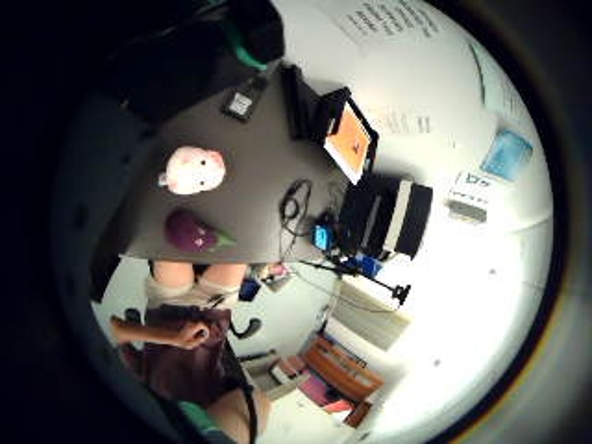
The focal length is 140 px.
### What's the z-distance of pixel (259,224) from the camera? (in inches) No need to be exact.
about 18 in

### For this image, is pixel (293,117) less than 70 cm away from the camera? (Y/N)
Y

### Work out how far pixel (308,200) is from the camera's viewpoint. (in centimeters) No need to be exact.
about 57 cm

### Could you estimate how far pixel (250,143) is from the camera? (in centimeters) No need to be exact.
about 38 cm

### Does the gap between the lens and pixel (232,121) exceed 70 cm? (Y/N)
N

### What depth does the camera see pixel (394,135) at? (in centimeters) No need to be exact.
about 57 cm

